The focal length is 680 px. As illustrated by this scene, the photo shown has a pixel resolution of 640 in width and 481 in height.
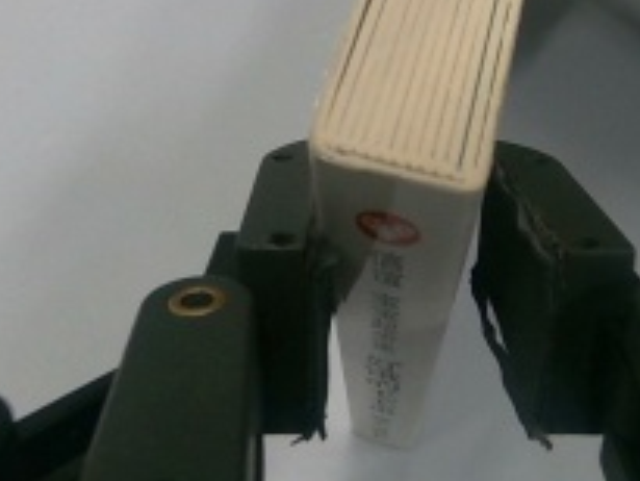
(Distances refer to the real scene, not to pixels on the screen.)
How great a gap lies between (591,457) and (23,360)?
14.9 centimetres

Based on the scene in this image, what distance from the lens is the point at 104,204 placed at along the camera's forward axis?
203 millimetres

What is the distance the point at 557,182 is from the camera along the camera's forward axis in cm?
9.3

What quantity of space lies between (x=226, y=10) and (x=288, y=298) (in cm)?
17.8

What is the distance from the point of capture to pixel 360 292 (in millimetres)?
93

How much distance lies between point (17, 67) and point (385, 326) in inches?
7.19

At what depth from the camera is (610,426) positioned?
0.081 m

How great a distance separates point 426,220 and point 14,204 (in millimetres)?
165

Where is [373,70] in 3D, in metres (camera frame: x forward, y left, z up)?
(0.076, -0.006, 0.019)

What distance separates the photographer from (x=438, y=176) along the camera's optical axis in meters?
0.070

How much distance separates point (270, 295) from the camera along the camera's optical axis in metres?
0.082

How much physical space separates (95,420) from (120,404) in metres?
0.016

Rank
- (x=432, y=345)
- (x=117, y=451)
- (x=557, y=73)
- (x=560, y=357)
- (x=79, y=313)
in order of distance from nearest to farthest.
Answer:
1. (x=117, y=451)
2. (x=560, y=357)
3. (x=432, y=345)
4. (x=79, y=313)
5. (x=557, y=73)

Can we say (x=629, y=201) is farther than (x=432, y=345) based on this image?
Yes

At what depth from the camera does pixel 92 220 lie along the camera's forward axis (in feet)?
0.660

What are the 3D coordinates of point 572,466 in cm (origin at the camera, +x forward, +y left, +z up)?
(16.7, -6.3, -5.6)

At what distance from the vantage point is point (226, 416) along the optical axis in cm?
6.2

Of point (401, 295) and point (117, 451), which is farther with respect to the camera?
point (401, 295)

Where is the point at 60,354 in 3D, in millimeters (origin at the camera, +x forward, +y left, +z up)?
(184, 68, -30)

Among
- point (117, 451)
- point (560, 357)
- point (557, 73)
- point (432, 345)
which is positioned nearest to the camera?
point (117, 451)

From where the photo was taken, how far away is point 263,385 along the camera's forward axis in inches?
3.44

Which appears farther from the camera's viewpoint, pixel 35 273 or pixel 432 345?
pixel 35 273

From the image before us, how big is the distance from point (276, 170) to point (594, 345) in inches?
1.95
